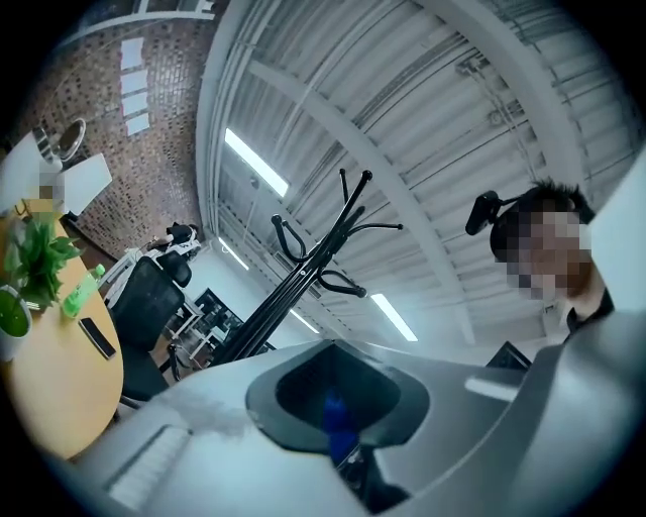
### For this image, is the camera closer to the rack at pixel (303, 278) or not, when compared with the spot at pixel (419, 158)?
yes

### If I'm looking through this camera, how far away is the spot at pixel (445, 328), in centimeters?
approximately 247.1 cm

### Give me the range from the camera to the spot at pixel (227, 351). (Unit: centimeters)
approximately 20.8 cm

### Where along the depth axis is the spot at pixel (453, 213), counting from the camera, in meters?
approximately 1.343 m

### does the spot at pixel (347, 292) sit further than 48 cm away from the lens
no

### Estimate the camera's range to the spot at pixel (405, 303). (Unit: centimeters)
approximately 262.1 cm

